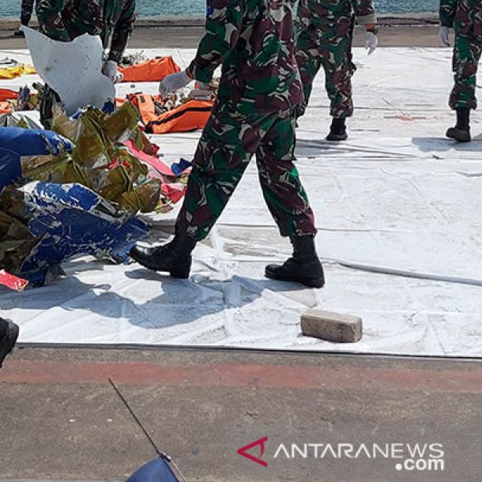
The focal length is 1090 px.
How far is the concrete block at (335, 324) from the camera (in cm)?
478.5
